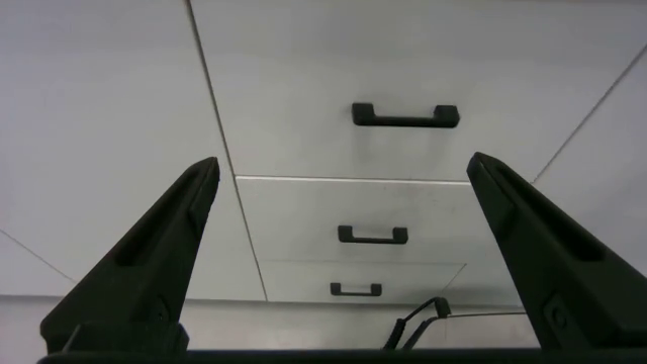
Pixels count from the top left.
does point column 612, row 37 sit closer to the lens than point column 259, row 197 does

yes

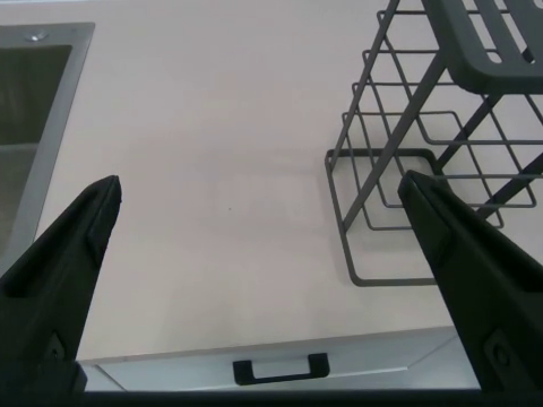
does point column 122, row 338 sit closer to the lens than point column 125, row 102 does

yes

